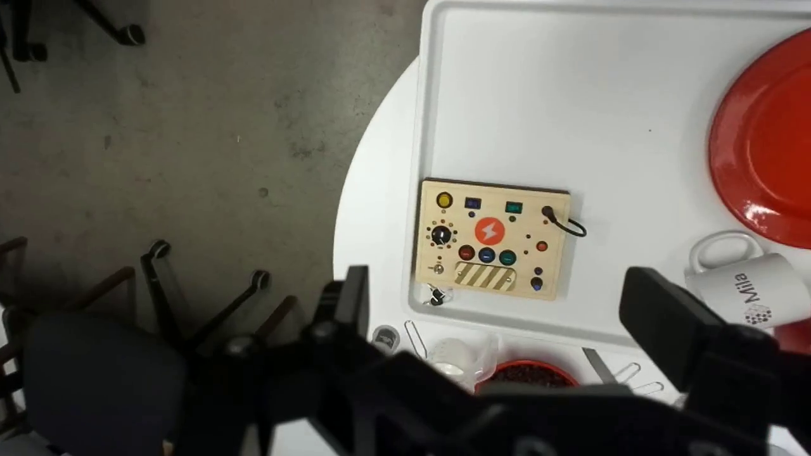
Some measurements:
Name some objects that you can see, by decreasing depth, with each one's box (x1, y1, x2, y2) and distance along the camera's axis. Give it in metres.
office chair: [140, 239, 297, 361], 1.772 m
clear plastic cup: [426, 335, 498, 391], 0.686 m
wooden busy board: [415, 179, 570, 300], 0.650 m
white tray: [400, 0, 811, 351], 0.582 m
red plate: [709, 30, 811, 248], 0.543 m
white mug: [686, 231, 811, 329], 0.509 m

